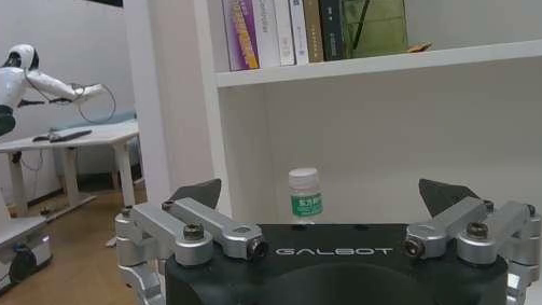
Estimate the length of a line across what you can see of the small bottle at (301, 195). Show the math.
Actual span: about 3.8 cm
Edge pixels: (291, 197), (320, 194)
Apparent span = sqrt((320 - 291)^2 + (197 - 194)^2) = 29 px
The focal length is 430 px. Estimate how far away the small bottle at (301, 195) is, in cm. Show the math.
Distance from the camera = focal length * actual span / apparent span = 430 * 3.8 / 29 = 56.3 cm
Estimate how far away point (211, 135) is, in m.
0.547
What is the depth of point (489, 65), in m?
0.712
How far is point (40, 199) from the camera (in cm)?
397.6
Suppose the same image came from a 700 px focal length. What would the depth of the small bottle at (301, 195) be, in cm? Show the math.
Distance from the camera = focal length * actual span / apparent span = 700 * 3.8 / 29 = 91.7 cm
